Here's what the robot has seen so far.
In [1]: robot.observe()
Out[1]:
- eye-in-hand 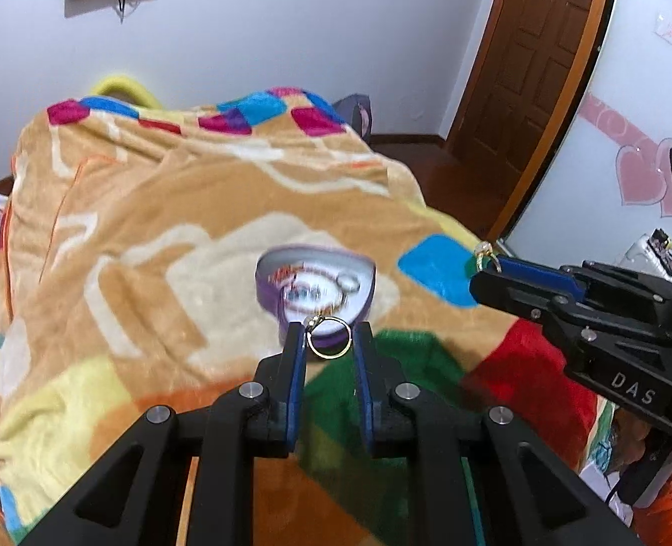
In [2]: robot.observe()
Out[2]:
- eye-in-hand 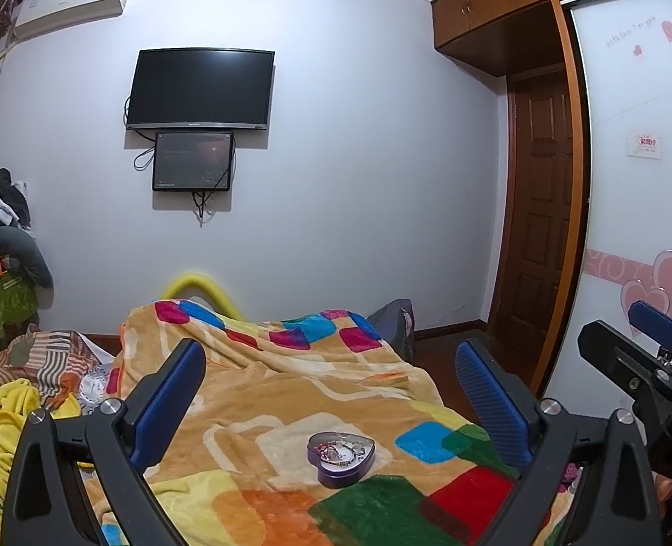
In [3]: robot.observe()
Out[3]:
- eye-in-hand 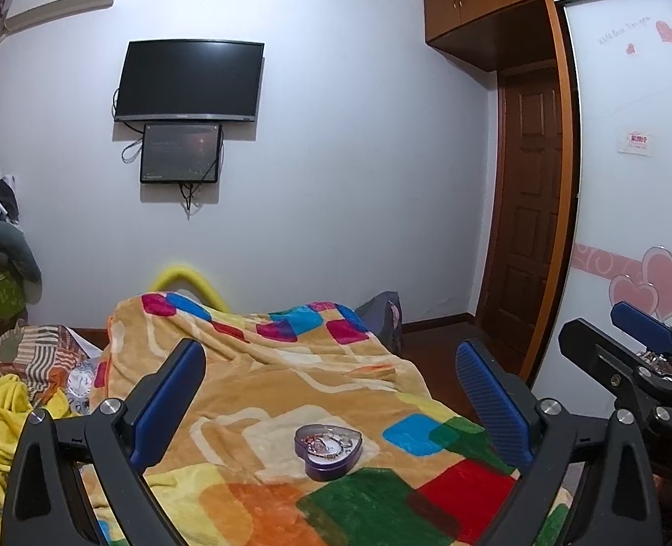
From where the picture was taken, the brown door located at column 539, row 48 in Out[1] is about 110.8 cm away.
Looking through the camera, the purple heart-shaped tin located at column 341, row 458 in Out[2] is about 39.7 cm away.
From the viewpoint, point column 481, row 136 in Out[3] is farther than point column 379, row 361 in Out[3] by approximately 114.1 cm.
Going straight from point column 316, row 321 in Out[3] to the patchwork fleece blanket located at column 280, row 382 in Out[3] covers 41.5 cm.
